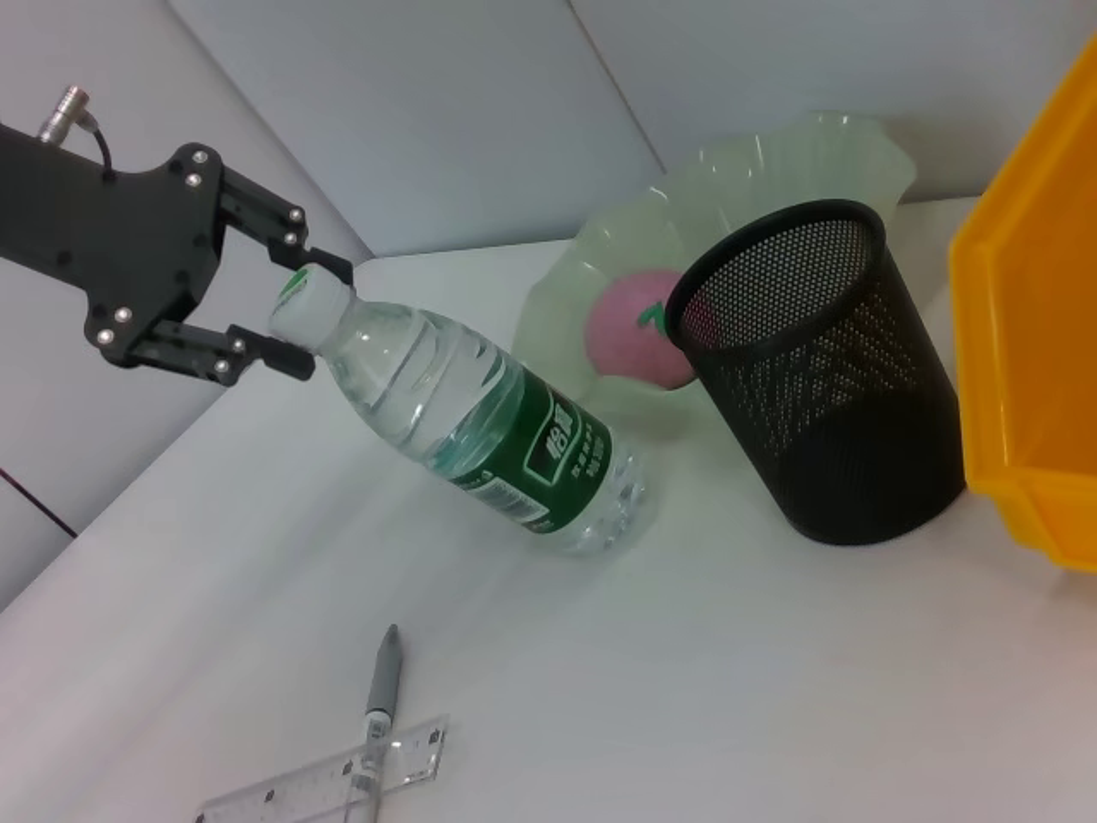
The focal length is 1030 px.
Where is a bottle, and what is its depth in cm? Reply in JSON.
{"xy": [497, 436], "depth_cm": 41.9}
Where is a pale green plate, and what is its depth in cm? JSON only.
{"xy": [772, 170], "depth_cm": 56.9}
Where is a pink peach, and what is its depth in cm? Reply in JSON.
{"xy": [631, 324], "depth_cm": 50.9}
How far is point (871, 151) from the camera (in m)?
0.504
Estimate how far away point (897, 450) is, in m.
0.368
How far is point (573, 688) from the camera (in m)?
0.420
